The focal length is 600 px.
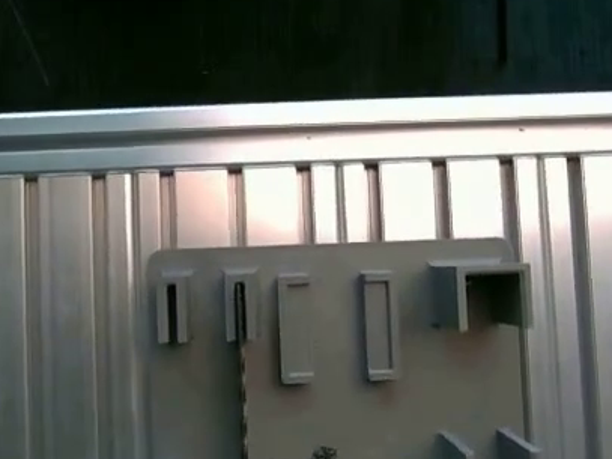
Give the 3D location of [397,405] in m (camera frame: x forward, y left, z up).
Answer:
(0.340, -0.051, -0.098)

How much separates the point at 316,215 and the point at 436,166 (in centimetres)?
7.8

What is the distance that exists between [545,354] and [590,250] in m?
0.066

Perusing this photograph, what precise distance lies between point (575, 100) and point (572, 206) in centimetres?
6.3

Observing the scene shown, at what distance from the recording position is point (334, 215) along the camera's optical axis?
34.8 cm

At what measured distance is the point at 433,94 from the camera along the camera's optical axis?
3.708ft

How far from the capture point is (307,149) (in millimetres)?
348

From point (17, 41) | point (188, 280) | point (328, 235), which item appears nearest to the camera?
point (188, 280)

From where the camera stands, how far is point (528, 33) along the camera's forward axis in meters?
1.146

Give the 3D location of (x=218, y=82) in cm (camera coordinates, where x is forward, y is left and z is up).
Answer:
(110.6, 16.4, 27.6)

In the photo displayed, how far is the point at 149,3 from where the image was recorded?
3.639 feet

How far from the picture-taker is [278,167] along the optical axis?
13.62 inches

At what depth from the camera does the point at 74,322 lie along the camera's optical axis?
33.0 cm

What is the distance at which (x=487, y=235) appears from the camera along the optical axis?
1.168ft

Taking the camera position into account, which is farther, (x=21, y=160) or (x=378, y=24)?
(x=378, y=24)

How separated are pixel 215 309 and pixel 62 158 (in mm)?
124

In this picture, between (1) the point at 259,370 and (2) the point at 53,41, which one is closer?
(1) the point at 259,370

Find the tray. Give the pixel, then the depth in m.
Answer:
(405, 413), 0.340 m

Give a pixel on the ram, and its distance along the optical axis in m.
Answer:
[241,386], 0.325 m
